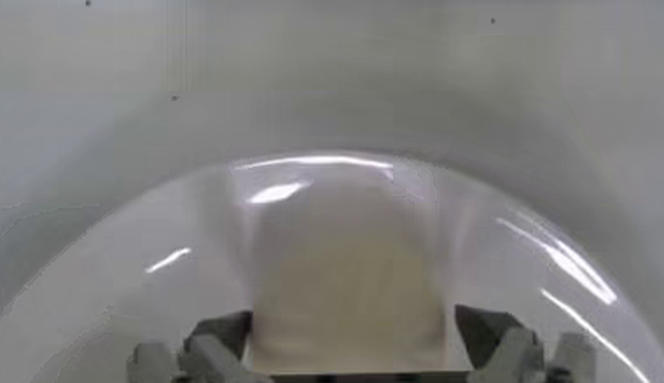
Depth estimate for pixel (537,104), please. Roughly is fine.
Answer:
Its depth is about 11 in.
which one is more distant pixel (521,382) or pixel (198,20)
Answer:
That would be pixel (198,20).
Report the depth value at pixel (652,371). Roughly is fine.
Answer:
Roughly 9 in from the viewpoint.
Checking: how far is pixel (490,285) from my camera right now? Roughly is fine.
Answer:
10 in, roughly.
How far away does pixel (596,334) sit from the point where this was shot? Roughly is fine.
Answer:
9 in from the camera.
